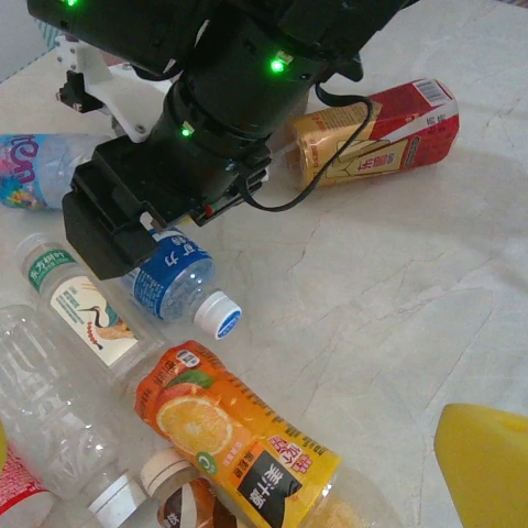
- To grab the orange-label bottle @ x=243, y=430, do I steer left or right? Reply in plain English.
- Aligning the TCP with the orange-label bottle @ x=243, y=430 requires a shift to the right.
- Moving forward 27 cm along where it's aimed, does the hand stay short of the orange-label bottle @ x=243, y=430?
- no
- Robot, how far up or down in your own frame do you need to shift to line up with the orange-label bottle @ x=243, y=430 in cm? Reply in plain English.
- In the eye-in-hand camera, the up/down gap between the gripper's aim and the orange-label bottle @ x=243, y=430 is 12.2 cm down.
